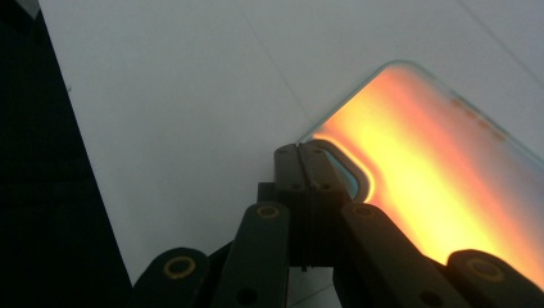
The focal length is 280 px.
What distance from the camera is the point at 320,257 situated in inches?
3.01

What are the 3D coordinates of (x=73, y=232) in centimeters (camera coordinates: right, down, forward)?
(-10.1, 4.0, 14.1)

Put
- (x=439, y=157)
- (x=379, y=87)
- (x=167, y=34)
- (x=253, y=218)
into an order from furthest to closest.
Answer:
(x=167, y=34), (x=379, y=87), (x=439, y=157), (x=253, y=218)

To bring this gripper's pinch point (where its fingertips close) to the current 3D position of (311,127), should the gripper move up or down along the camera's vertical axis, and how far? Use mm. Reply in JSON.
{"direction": "up", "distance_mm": 19}

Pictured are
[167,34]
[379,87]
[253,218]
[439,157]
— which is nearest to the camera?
[253,218]

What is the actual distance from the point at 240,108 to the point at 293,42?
0.145 ft

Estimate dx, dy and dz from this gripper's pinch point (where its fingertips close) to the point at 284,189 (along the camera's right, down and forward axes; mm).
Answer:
(-5, 3, -36)

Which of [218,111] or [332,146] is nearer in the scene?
[332,146]

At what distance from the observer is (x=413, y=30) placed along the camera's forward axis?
136 mm

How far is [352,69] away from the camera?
13.6 cm

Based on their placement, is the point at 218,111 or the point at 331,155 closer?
the point at 331,155

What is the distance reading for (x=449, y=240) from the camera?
0.092m

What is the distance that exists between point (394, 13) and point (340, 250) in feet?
0.410

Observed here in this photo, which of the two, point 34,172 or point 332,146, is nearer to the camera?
point 332,146

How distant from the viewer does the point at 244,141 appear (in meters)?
0.137

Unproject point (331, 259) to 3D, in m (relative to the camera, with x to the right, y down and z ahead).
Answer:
(0.017, 0.029, 0.077)

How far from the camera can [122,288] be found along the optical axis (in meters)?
0.132

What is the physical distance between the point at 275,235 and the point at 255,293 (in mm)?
16

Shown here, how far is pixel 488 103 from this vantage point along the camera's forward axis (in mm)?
122

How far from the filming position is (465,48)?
12.9cm

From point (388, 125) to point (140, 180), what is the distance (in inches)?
4.68

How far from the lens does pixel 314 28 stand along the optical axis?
0.145 metres

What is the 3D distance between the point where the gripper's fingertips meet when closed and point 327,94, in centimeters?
4.6

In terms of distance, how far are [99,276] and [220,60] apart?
0.124m

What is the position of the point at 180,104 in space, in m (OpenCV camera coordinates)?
(-0.048, -0.026, 0.147)

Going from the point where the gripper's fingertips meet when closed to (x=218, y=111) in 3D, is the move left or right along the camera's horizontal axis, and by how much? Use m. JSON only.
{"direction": "left", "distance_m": 0.036}

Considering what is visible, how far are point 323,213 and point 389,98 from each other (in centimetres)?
7.8
